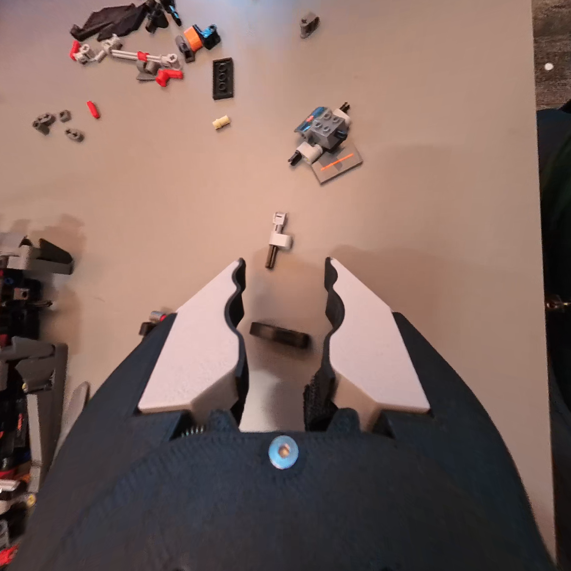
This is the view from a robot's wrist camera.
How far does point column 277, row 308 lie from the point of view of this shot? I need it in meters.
approximately 0.162 meters
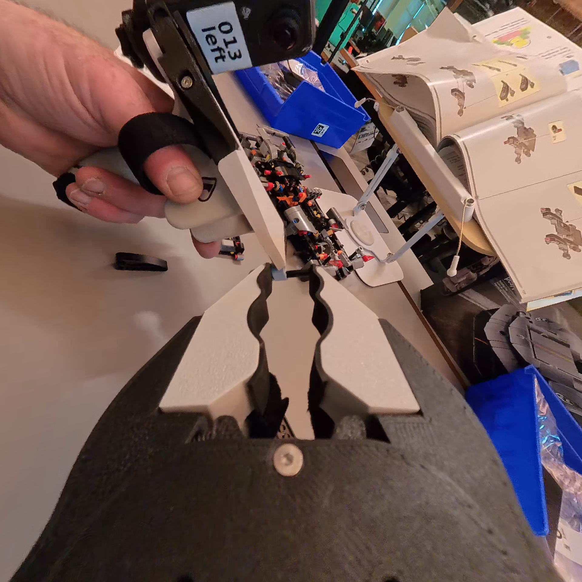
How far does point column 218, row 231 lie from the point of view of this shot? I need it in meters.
approximately 0.171 meters
